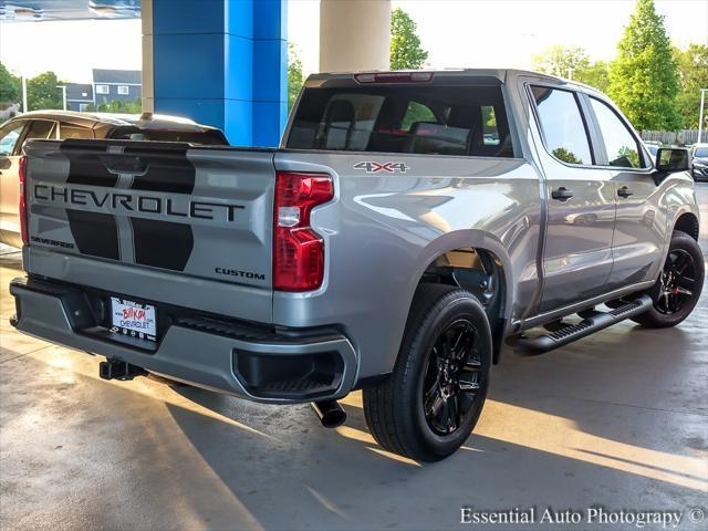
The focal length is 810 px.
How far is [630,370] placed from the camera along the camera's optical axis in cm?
576

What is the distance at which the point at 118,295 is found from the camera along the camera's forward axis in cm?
372

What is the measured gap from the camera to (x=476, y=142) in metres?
4.76

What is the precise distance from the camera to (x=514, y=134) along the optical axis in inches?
181

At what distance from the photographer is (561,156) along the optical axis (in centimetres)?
496

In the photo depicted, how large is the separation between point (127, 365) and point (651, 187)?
13.4 feet

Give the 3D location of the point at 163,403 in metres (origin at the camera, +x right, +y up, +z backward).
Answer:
(-1.14, -0.82, -4.81)

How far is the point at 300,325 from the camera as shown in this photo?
3.15 meters

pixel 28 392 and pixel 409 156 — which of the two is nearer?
pixel 409 156

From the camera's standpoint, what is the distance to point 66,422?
4.47 meters

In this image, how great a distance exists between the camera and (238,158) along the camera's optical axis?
10.4 feet

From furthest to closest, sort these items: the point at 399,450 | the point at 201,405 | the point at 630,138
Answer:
the point at 630,138 → the point at 201,405 → the point at 399,450

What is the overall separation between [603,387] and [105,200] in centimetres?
343

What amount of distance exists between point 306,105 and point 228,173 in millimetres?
2324

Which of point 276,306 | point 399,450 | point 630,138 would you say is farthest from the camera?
point 630,138

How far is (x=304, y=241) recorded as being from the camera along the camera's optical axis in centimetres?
312

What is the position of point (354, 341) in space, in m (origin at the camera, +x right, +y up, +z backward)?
(0.00, -0.32, -3.36)

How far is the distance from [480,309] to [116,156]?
1914mm

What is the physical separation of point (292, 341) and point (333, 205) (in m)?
0.56

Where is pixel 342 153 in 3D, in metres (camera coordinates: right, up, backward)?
(-0.05, 0.47, -3.34)

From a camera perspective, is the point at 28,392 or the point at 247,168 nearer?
the point at 247,168

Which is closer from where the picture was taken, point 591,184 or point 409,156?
point 409,156

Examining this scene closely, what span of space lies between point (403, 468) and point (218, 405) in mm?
1334
